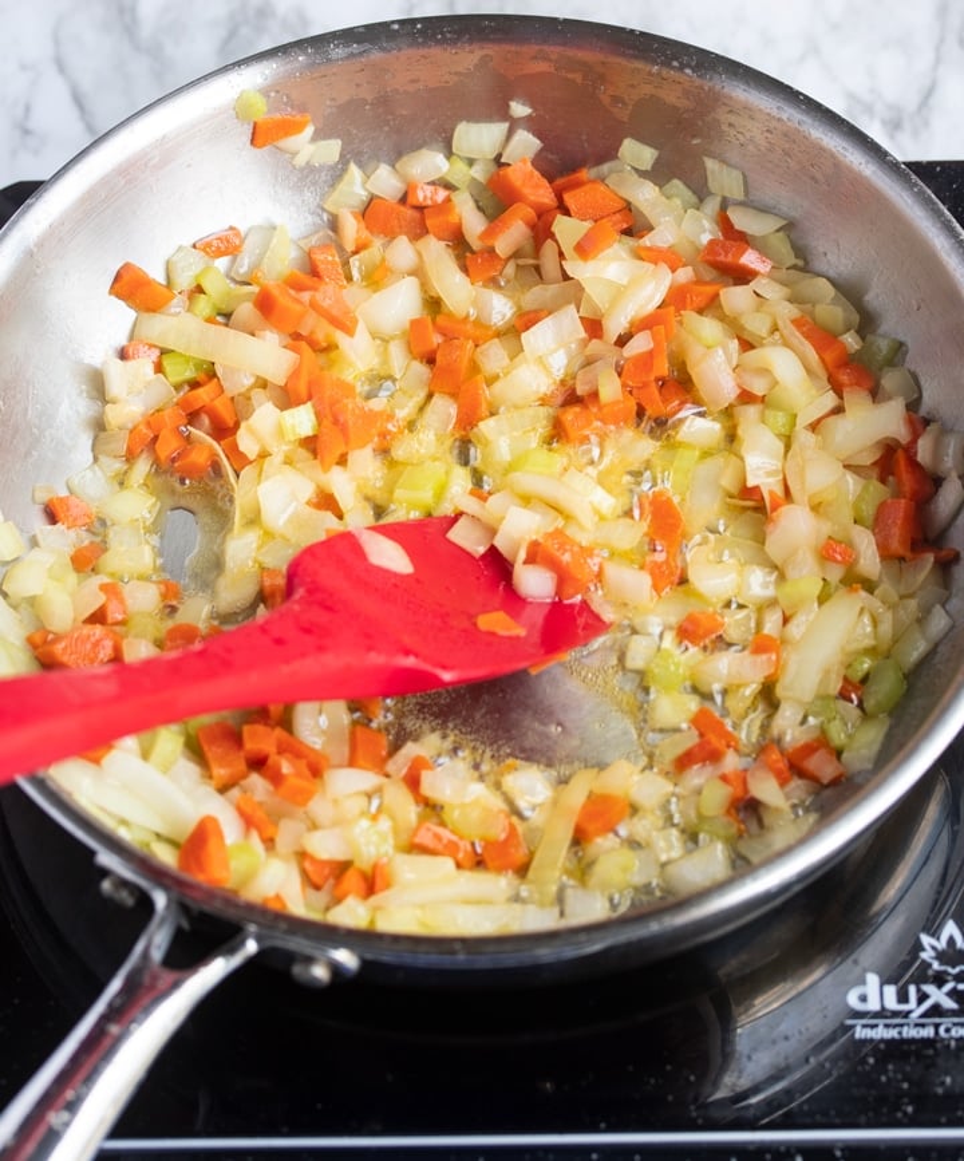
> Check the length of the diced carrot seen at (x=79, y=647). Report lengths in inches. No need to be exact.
It's about 1 inch long.
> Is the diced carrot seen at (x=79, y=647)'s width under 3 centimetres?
Yes
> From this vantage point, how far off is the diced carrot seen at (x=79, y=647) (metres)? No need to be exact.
It's roughly 0.56 metres from the lens.
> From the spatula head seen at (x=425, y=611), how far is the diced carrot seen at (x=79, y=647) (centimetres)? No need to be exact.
Close to 9 centimetres.
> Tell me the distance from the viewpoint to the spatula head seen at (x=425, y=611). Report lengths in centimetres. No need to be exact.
The spatula head seen at (x=425, y=611) sits about 55 centimetres away.
